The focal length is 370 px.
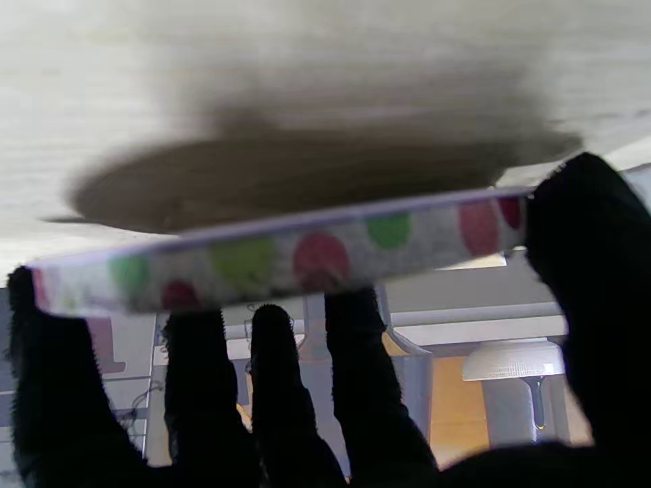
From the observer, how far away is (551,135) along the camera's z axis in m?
0.076

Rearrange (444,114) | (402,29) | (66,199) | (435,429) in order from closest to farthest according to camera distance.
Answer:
(402,29) < (444,114) < (66,199) < (435,429)

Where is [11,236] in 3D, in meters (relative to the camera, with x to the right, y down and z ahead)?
(-0.120, -0.003, 0.131)

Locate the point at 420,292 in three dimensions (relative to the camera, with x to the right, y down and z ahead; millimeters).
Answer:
(130, 67, 523)

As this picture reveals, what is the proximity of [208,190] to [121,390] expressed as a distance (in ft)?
1.682

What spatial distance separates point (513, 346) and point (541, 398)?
0.071 metres

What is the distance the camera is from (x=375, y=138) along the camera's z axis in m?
0.071

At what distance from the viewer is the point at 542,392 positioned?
0.497 metres

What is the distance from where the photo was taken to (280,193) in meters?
0.104

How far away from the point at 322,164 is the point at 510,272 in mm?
533

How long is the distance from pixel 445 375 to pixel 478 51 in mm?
505

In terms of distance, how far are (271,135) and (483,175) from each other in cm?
6.8

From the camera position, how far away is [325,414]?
18.67 inches

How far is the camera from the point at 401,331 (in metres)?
0.505

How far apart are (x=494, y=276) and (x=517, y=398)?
0.160 meters

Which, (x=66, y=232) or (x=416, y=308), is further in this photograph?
(x=416, y=308)

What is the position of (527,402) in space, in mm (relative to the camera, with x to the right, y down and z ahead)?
(257, 203, 493)

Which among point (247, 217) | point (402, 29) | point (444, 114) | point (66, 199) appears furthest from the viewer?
point (247, 217)

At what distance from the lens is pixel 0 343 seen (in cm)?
48.0

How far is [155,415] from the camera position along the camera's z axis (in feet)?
1.559

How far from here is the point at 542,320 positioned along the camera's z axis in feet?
1.714

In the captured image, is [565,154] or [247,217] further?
[247,217]

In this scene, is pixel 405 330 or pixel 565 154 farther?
pixel 405 330
